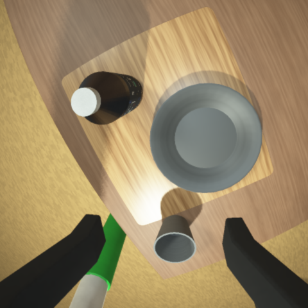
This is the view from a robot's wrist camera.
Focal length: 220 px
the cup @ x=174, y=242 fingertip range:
36.7 centimetres
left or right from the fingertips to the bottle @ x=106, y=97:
left
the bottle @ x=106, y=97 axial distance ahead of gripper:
14.7 centimetres
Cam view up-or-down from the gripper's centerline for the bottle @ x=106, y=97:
up
